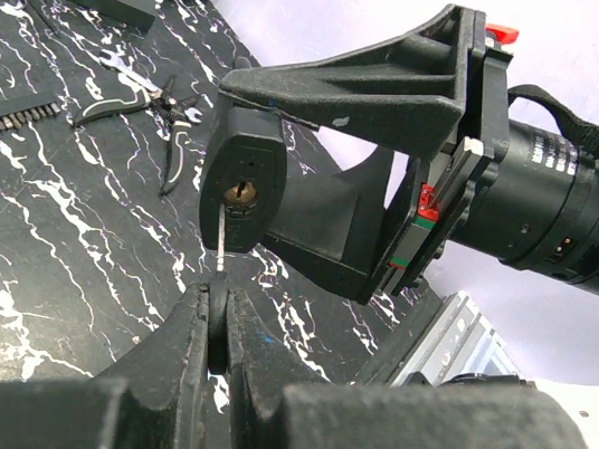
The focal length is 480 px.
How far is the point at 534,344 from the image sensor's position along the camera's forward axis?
2.349ft

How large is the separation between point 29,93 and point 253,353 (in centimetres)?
45.7

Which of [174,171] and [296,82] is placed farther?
[174,171]

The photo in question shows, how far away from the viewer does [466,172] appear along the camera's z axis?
0.177 m

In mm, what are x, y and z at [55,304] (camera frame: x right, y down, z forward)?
(-193, 63, 357)

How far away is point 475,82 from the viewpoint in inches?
8.51

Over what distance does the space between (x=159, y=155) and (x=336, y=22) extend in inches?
12.94

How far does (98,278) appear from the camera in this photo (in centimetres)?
39.1

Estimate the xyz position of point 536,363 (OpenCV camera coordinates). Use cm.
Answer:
(32.9, 19.6, 72.4)

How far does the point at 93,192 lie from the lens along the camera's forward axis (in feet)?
1.412

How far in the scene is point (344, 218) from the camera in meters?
0.229

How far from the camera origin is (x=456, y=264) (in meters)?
0.721

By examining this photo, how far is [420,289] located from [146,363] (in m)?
0.636

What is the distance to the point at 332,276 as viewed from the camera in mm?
216

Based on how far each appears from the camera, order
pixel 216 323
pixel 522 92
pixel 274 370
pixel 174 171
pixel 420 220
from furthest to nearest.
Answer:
pixel 174 171, pixel 522 92, pixel 420 220, pixel 216 323, pixel 274 370

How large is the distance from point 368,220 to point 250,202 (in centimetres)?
7.4

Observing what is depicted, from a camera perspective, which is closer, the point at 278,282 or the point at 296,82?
the point at 296,82

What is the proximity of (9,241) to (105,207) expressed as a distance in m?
0.095

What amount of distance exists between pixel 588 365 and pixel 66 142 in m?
0.702

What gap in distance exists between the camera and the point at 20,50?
45.7 centimetres

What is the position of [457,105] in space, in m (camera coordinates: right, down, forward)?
(0.047, -0.036, 0.157)

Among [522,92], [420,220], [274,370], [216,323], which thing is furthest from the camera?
[522,92]

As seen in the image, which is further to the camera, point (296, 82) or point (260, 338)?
point (296, 82)
